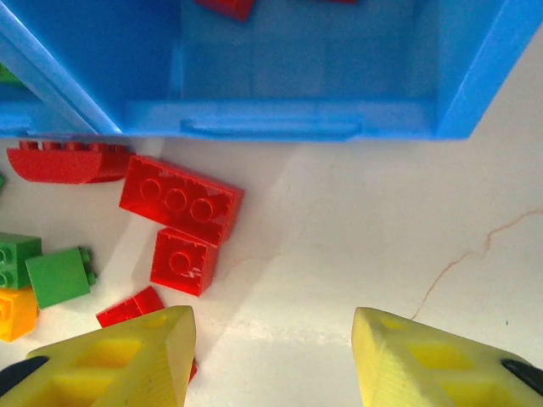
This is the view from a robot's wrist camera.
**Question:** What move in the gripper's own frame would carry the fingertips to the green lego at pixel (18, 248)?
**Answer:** 16.6 cm to the left, then 5.0 cm down, then 10.8 cm forward

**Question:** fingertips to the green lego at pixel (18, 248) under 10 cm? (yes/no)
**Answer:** no

